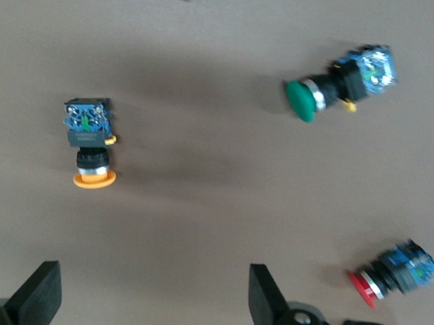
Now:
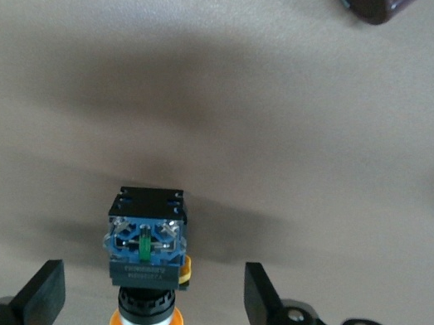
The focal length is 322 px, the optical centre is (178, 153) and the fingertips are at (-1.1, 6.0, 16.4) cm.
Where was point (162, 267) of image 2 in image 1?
[95, 133]
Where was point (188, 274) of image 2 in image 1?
[112, 141]
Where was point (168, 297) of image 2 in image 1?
[103, 155]
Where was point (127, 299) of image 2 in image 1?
[80, 156]
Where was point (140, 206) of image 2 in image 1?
[82, 101]
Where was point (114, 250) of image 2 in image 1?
[69, 125]
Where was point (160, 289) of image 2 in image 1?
[96, 147]
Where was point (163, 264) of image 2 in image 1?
[95, 131]
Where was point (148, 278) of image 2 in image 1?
[88, 140]
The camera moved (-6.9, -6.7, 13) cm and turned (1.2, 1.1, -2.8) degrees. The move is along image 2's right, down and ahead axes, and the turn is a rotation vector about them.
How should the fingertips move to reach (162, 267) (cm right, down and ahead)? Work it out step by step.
Match in image 1: (95, 133)
Lens distortion: small
Corrected for the turn = (95, 133) rotated by (-1.2, -1.1, 2.8) degrees = (89, 135)
Shift in y = 135 - 267 = -132 px
Pixels from centre = 135 - 153 = -18 px
Depth = (focal length * move down - pixels from centre * move ahead) / shift = (322 * (-6.7) - (-18) * 13) / (-132) = (-2157.4 - (-234)) / (-132) = -1923.4 / (-132) = 14.6 cm
Right of the camera = (x - centre x) * depth / focal length = (162 - 178) * 14.6 / 322 = -0.7 cm
Down from the camera = (y - centre y) * depth / focal length = (267 - 153) * 14.6 / 322 = 5.2 cm
Offset = (right, down, depth) - fingertips = (-0.7, 5.2, 14.6) - (-1.1, 6.0, 16.4) = (0.4, -0.8, -1.8) cm
Between the fingers? yes
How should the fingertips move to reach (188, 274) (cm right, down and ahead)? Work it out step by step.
Match in image 1: (112, 141)
Lens distortion: small
Corrected for the turn = (112, 141) rotated by (-1.2, -1.1, 2.8) degrees = (106, 144)
Shift in y = 144 - 274 = -130 px
Pixels from centre = 144 - 153 = -9 px
Depth = (focal length * move down - pixels from centre * move ahead) / shift = (322 * (-6.7) - (-9) * 13) / (-130) = (-2157.4 - (-117)) / (-130) = -2040.4 / (-130) = 15.7 cm
Right of the camera = (x - centre x) * depth / focal length = (188 - 178) * 15.7 / 322 = 0.5 cm
Down from the camera = (y - centre y) * depth / focal length = (274 - 153) * 15.7 / 322 = 5.9 cm
Offset = (right, down, depth) - fingertips = (0.5, 5.9, 15.7) - (-1.1, 6.0, 16.4) = (1.6, -0.1, -0.7) cm
Between the fingers? yes
